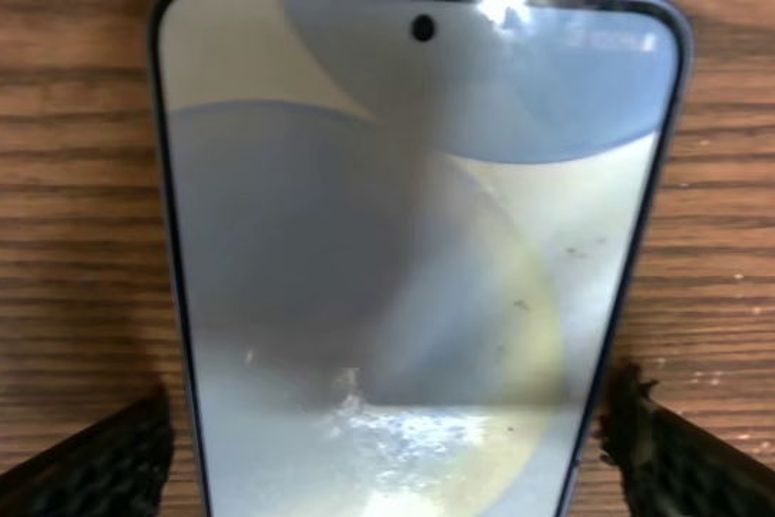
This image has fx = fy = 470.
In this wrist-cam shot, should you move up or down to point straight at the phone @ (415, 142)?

Up

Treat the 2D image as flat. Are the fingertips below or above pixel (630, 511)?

Above

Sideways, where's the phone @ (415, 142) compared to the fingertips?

0.7 cm right

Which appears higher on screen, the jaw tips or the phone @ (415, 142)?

The phone @ (415, 142)

